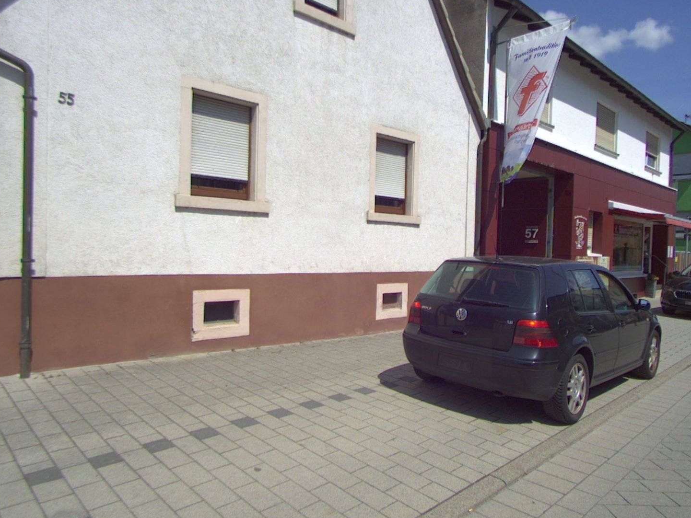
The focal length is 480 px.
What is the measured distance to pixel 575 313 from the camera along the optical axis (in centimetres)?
422

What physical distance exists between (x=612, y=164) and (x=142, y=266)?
1375 centimetres

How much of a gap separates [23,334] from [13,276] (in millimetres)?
563

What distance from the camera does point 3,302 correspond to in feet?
15.5

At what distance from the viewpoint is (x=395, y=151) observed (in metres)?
8.39

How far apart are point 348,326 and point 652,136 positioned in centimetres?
1579

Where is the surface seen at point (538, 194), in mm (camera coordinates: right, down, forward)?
(5384, -1724, 13211)

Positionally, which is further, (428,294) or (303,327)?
(303,327)

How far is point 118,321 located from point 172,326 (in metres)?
0.63

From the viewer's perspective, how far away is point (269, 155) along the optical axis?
21.7 feet

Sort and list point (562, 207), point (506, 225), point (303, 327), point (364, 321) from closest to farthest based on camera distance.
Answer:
1. point (303, 327)
2. point (364, 321)
3. point (562, 207)
4. point (506, 225)

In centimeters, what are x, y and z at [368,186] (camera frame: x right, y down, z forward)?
(38, -114, 779)

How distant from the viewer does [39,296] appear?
16.1 feet

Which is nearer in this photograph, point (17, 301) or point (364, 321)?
point (17, 301)

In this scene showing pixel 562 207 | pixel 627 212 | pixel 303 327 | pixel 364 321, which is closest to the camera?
pixel 303 327

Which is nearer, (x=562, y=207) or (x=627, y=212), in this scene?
(x=562, y=207)

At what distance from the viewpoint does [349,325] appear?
24.9ft

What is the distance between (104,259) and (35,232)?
0.71 m

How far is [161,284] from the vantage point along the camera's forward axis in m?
5.69

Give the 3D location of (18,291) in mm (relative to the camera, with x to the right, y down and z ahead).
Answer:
(-3275, 315, 4782)

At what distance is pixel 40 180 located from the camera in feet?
16.0

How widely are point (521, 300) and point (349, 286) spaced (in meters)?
3.64

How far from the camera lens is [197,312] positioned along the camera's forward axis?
599 centimetres
